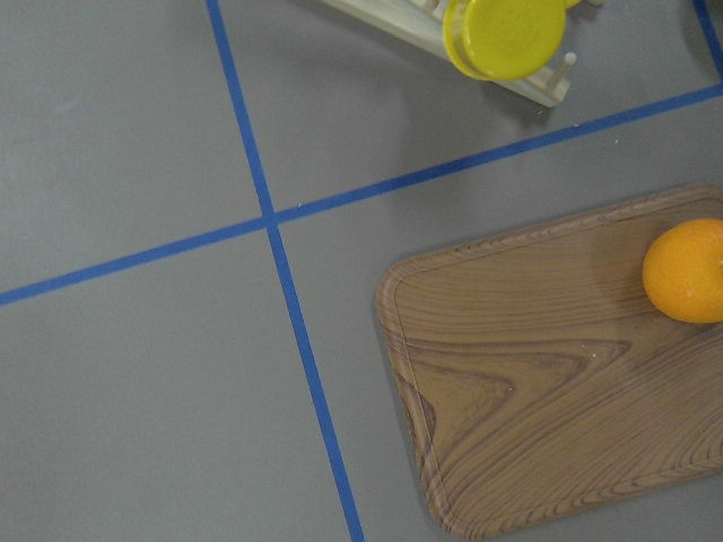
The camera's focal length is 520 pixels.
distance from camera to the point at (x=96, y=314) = 43 centimeters
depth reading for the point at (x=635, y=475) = 40 centimeters
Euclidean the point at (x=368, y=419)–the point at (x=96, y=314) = 24 centimeters
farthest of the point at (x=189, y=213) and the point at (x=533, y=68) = The point at (x=189, y=213)
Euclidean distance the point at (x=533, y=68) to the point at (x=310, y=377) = 28 centimeters
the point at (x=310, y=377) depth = 42 centimeters
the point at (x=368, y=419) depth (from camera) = 42 centimeters
